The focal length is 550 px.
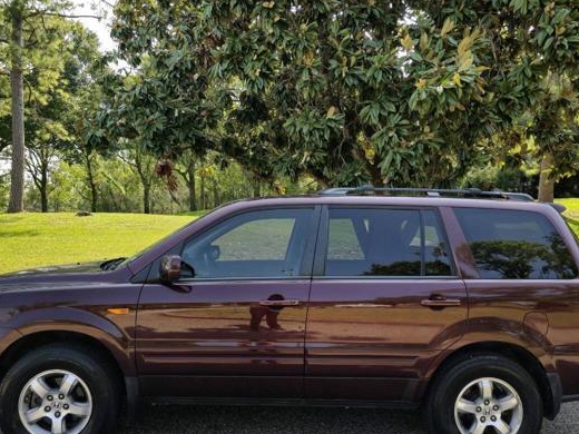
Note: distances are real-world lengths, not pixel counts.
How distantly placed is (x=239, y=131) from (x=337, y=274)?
4.36 meters

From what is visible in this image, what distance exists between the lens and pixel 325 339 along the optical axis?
3462 millimetres

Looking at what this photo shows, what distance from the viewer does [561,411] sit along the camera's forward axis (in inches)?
173

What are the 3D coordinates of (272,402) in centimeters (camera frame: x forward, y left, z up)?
(355, 11, -122)

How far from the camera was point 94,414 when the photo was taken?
136 inches

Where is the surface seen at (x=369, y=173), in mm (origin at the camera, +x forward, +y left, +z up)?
(6758, -980, 539)

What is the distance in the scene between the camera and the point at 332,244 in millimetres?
3636

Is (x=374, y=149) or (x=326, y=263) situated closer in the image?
(x=326, y=263)

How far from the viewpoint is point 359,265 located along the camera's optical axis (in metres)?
3.62

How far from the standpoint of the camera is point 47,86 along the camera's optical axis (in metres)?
22.8

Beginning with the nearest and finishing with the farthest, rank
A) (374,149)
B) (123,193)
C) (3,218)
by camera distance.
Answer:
(374,149) < (3,218) < (123,193)

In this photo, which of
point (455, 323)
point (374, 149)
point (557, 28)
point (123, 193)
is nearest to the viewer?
point (455, 323)

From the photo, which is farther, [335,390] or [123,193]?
[123,193]

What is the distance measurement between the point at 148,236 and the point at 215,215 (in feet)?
43.7

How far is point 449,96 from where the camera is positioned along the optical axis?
4965 mm

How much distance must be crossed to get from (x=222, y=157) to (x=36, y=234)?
10.8 m

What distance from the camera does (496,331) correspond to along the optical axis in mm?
3467

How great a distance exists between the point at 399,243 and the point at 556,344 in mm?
1176

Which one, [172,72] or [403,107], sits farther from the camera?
[172,72]

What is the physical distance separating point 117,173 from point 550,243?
164 ft

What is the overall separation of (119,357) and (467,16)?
5112 mm

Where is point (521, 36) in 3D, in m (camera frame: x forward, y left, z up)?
(5.87, -2.46, 1.91)

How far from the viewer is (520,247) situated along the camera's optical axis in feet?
12.0
